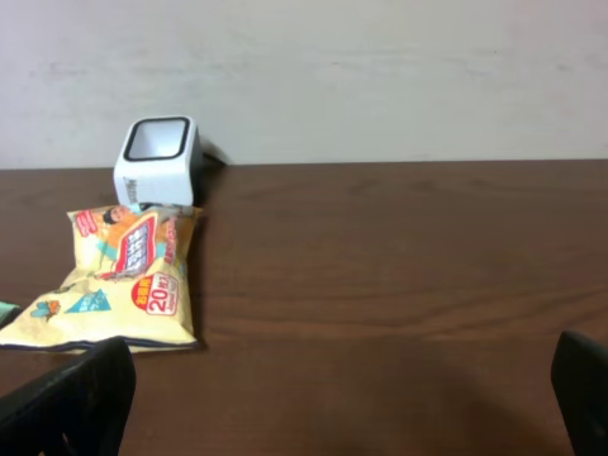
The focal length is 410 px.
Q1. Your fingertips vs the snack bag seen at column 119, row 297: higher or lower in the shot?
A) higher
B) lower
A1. B

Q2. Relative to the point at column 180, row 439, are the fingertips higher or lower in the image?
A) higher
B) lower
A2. A

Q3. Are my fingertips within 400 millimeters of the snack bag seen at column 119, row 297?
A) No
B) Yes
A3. B

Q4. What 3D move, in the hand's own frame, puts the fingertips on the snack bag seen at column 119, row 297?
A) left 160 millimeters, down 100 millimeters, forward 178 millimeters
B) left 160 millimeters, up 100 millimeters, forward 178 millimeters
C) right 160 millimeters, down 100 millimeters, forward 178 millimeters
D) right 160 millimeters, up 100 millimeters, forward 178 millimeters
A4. A

